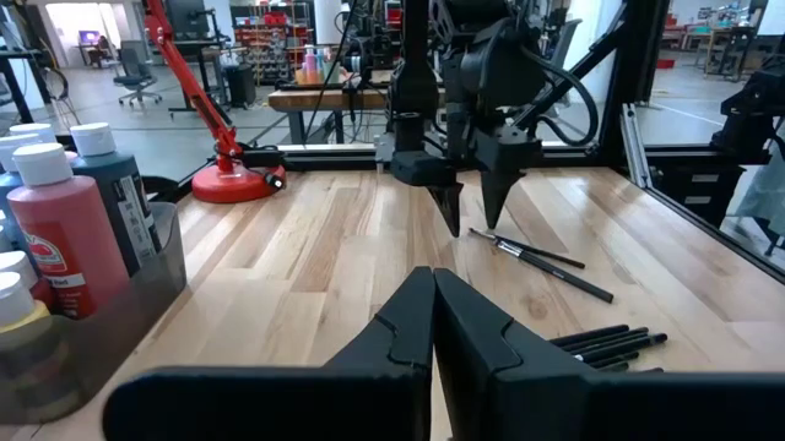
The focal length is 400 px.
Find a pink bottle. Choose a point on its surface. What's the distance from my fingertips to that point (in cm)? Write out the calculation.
Where the fingertips would meet: at (431, 293), depth ≈ 11.0 cm
Pink bottle: at (55, 203), depth ≈ 26.4 cm
Ahead = object depth − fingertip depth = 26.4 − 11.0 = 15.4 cm
Right of the fingertips ≈ -23.8 cm
Down from the fingertips ≈ -3.3 cm
Straight-line distance = √(ahead² + right² + down²) = √(15.4² + (-23.8)² + (-3.3)²) = 28.5 cm
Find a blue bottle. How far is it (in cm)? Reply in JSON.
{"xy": [102, 164], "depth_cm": 32.9}
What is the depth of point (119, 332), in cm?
30.7
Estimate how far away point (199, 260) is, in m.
0.457
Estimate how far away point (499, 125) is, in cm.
43.5
